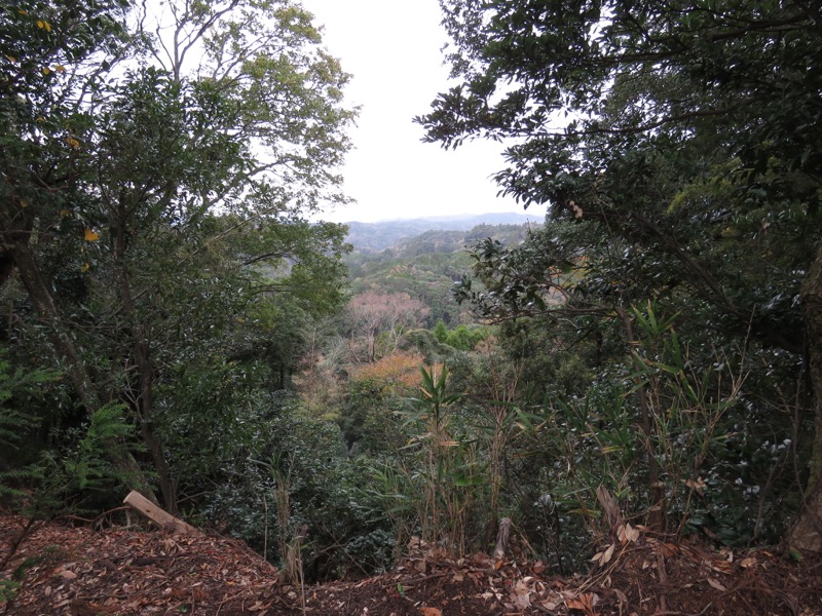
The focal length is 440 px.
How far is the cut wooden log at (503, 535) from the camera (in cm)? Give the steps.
Endpoints: (507, 517), (498, 559)
Real span ≈ 19.3 cm
Apparent span = √((507 − 498)² + (559 − 517)²) = 43 px
Depth = focal length × real span ÷ apparent span = 440 × 19.3 ÷ 43 = 197.5 cm
